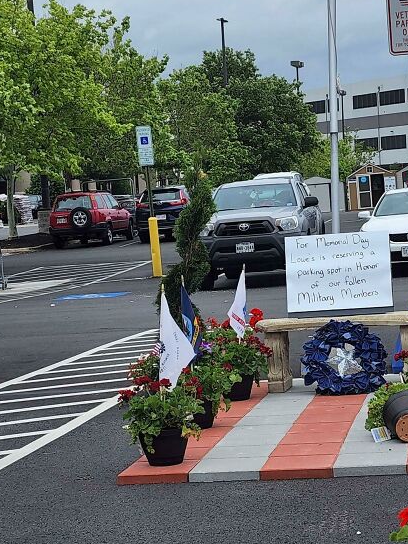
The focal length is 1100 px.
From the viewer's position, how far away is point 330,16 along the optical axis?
14.0 metres

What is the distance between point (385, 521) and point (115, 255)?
28.6 meters

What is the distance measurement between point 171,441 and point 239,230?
12.6 meters

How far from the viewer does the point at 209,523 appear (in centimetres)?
622

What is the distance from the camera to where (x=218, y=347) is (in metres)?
9.55

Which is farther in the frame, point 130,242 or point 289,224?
point 130,242

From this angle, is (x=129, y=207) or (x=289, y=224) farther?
(x=129, y=207)

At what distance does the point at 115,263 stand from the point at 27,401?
2015 cm

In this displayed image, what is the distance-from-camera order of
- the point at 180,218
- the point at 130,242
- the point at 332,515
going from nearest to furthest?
the point at 332,515
the point at 180,218
the point at 130,242

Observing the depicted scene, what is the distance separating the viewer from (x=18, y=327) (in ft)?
57.4

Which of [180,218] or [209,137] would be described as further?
[209,137]

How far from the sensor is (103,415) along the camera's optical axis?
9.82 meters

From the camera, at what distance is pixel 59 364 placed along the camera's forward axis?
13.2m

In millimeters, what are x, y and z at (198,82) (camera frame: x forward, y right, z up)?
(58864, -283, 10063)

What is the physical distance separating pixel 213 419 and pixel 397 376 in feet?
7.77

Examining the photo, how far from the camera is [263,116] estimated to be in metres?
69.7

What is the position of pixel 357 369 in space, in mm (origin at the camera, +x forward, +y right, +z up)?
(9703, 1359, -864)

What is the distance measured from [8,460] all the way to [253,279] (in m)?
13.7

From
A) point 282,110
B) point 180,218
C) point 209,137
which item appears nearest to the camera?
point 180,218

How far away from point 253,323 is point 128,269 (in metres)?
18.7

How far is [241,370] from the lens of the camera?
31.5 ft

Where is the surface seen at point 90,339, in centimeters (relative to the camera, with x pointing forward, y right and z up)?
(1524, -156, -93)

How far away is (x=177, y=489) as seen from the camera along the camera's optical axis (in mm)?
7068
